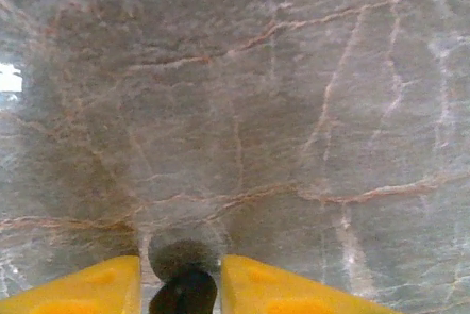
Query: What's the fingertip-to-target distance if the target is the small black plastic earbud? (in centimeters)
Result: 0.8
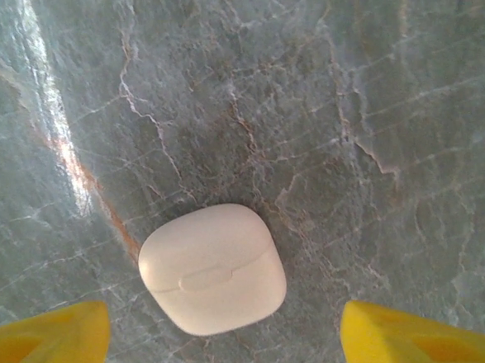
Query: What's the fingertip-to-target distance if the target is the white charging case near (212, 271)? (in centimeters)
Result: 1.3
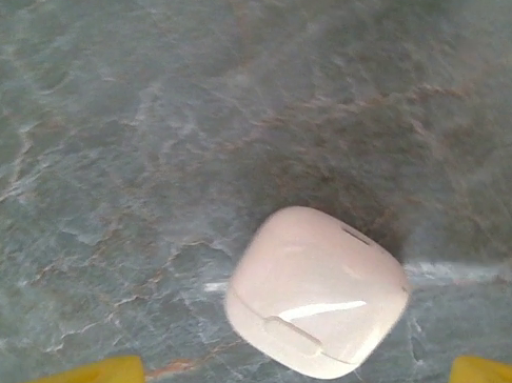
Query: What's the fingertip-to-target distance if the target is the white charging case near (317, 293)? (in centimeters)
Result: 2.2
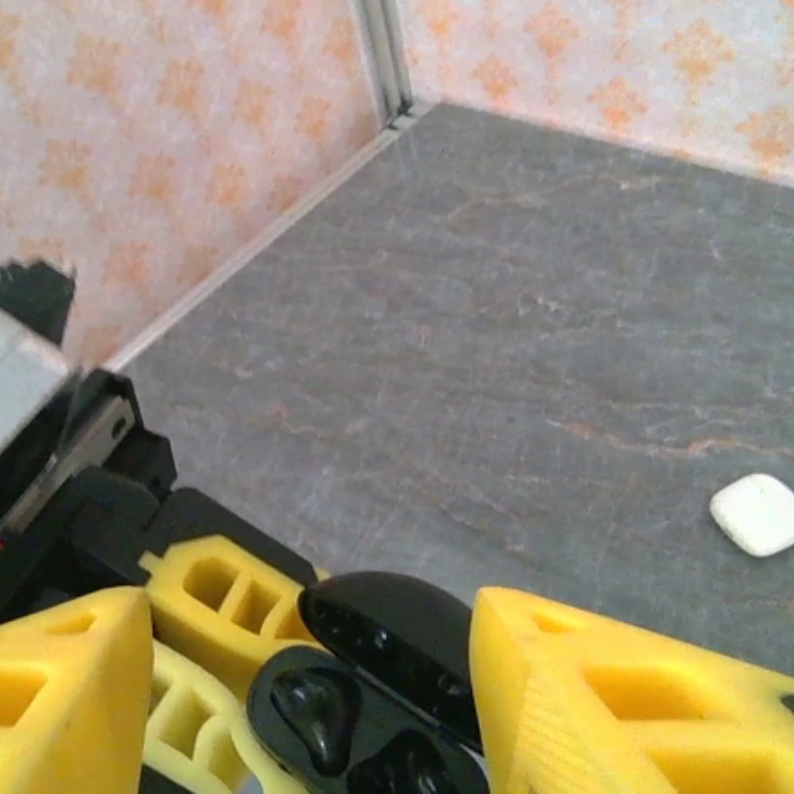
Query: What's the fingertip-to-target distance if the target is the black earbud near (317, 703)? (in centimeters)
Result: 4.7
